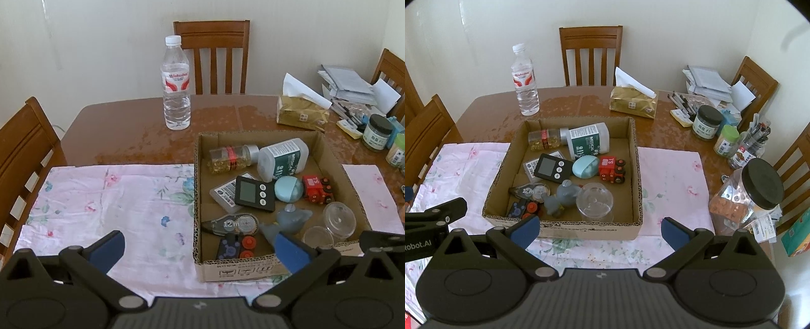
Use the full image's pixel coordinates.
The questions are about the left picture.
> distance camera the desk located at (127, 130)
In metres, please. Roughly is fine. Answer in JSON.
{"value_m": 0.57}
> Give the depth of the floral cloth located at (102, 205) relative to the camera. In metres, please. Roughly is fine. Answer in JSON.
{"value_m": 0.40}
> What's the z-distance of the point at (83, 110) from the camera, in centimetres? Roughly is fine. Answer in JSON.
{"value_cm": 66}
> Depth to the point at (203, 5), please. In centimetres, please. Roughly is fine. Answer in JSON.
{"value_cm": 100}
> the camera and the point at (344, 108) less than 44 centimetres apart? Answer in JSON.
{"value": false}
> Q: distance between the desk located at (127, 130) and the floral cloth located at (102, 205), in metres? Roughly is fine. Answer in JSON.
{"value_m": 0.23}
